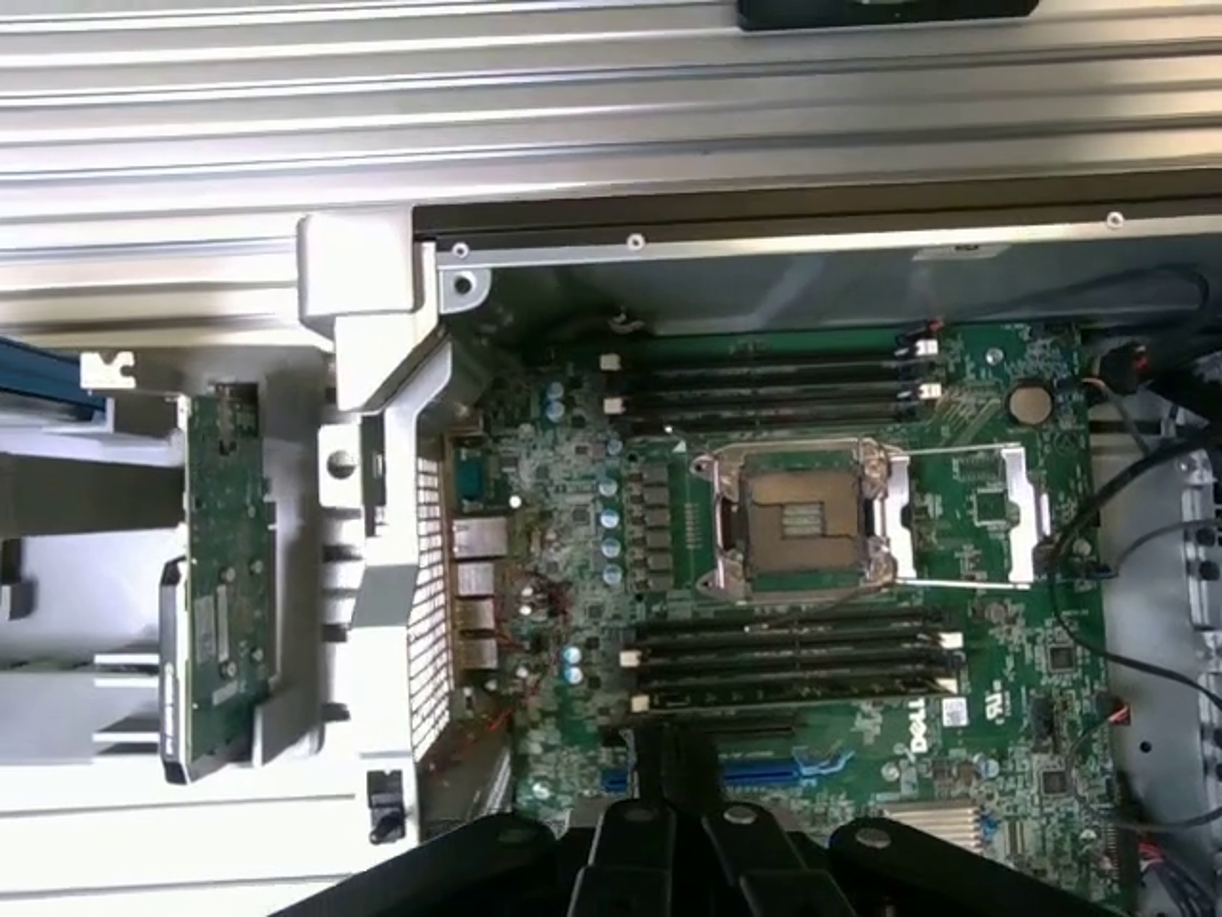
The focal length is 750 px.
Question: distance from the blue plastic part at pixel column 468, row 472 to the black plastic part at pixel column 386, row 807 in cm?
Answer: roughly 17.4 centimeters

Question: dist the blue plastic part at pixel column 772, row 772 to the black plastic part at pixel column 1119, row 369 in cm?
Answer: roughly 24.2 centimeters

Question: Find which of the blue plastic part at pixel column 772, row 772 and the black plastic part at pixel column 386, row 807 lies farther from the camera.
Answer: the blue plastic part

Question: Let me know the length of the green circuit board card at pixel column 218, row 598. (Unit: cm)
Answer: roughly 16.1 centimeters

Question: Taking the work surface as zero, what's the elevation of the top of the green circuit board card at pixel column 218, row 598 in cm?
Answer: roughly 8.4 centimeters

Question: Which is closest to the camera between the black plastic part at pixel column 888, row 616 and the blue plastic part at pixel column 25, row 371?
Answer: the blue plastic part

